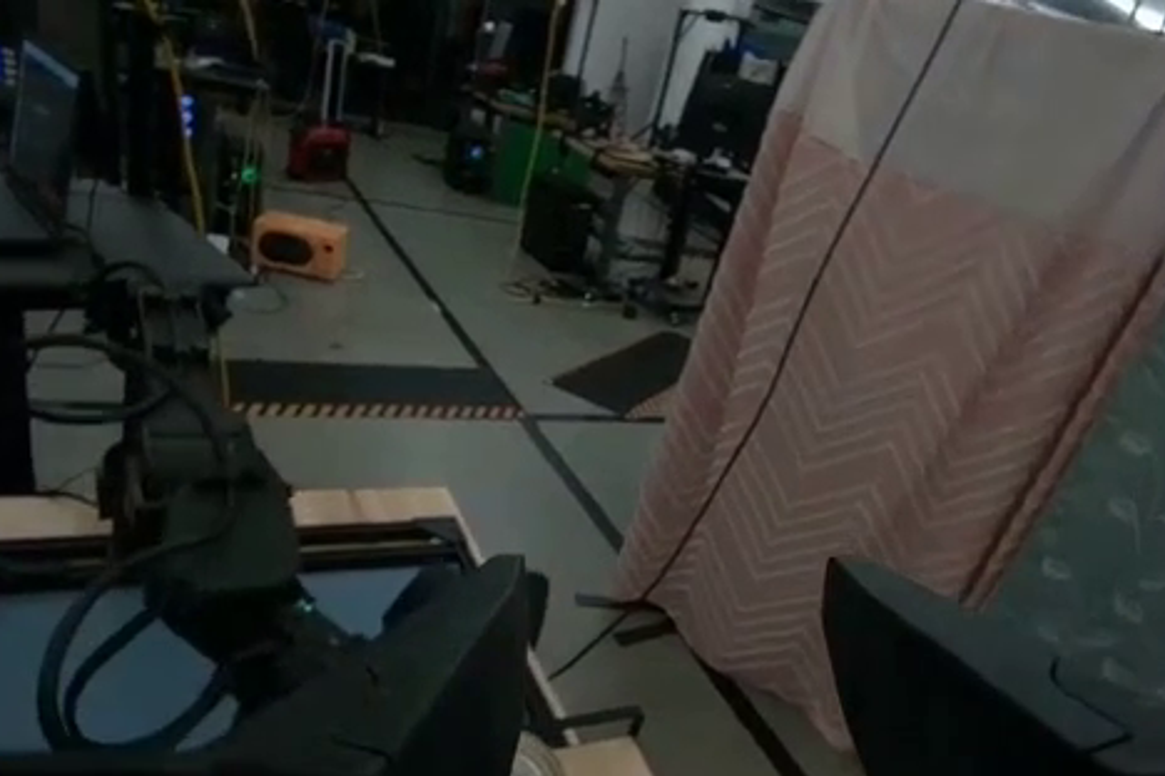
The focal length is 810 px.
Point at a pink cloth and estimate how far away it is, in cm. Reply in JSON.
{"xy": [1089, 128], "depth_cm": 147.9}
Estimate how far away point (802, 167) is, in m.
1.73
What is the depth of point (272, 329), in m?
3.39
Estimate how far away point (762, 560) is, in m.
2.04
